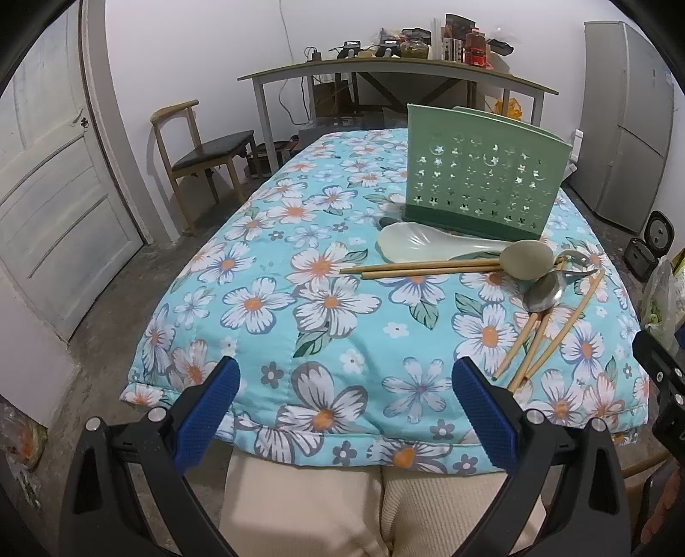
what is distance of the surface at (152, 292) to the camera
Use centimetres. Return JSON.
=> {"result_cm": 97.9}
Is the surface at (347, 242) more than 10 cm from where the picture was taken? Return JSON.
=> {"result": true}
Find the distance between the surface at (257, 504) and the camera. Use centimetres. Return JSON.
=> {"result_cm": 13.7}
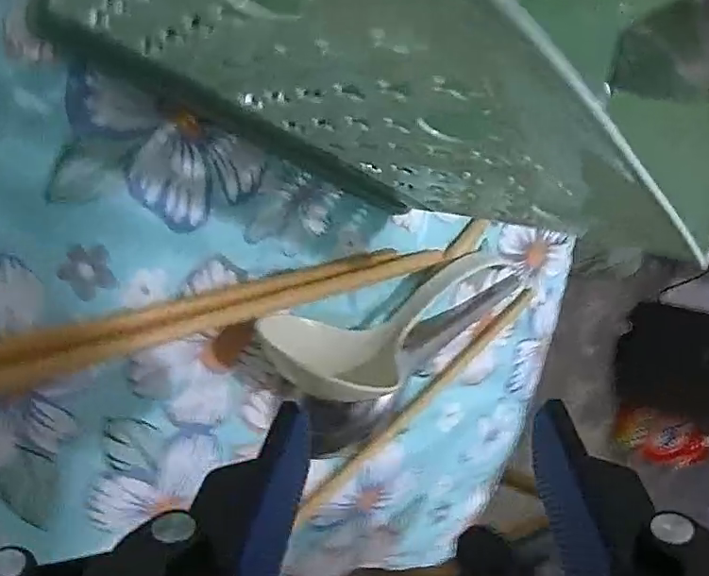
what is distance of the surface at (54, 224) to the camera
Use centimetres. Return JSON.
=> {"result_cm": 16.3}
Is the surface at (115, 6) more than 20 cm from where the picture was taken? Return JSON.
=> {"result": false}
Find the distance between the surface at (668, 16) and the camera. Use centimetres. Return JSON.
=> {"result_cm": 12.8}
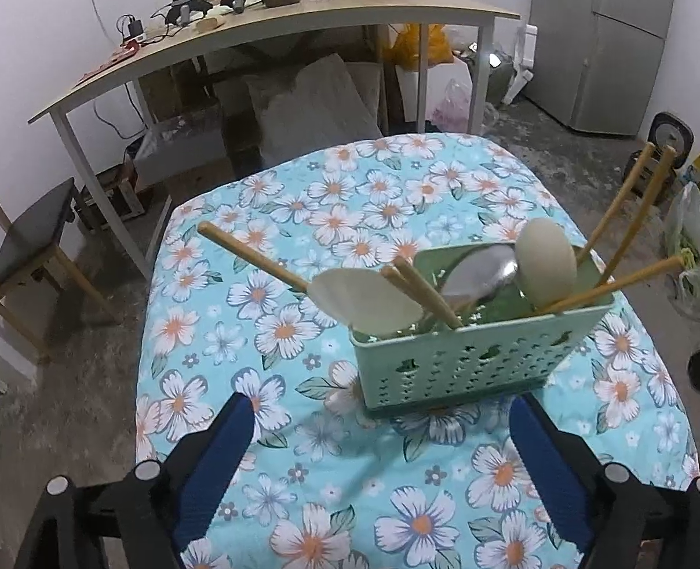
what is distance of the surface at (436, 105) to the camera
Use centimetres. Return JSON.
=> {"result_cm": 142.4}
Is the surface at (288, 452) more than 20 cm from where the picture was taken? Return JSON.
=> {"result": true}
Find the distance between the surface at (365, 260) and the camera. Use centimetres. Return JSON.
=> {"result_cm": 40.7}
